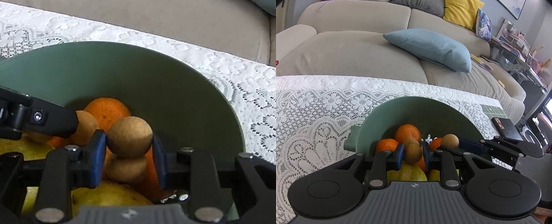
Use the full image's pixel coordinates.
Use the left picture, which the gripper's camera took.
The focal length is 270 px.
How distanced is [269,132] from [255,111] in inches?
1.37

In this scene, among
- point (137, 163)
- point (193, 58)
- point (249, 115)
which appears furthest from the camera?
point (193, 58)

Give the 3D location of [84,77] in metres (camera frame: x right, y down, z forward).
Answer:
(-0.048, -0.030, 0.238)

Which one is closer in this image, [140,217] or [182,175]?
[140,217]

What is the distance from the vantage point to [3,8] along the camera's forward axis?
1.570ft

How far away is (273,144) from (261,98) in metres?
0.075

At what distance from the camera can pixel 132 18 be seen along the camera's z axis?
0.469 m

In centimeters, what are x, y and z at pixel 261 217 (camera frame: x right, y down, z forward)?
(2.9, 2.6, 5.6)

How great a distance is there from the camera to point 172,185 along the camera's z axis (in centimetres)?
10.2

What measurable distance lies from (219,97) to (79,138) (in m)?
0.104

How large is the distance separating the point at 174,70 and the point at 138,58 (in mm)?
33

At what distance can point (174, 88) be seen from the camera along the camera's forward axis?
21.9cm

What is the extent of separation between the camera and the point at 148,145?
14.4cm

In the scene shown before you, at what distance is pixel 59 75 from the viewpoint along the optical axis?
23.2cm

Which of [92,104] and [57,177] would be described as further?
[92,104]

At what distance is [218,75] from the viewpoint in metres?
0.341

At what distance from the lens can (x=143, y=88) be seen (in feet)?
0.768
